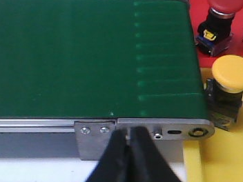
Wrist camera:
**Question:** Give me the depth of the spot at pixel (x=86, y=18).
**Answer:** It's 34.1 centimetres away.

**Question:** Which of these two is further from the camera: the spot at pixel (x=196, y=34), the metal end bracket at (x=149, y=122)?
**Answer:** the spot at pixel (x=196, y=34)

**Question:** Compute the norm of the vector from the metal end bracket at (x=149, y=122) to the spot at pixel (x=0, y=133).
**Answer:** Somewhere around 12.4 centimetres.

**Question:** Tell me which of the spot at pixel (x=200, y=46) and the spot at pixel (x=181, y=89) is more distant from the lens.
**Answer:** The spot at pixel (x=200, y=46), by depth.

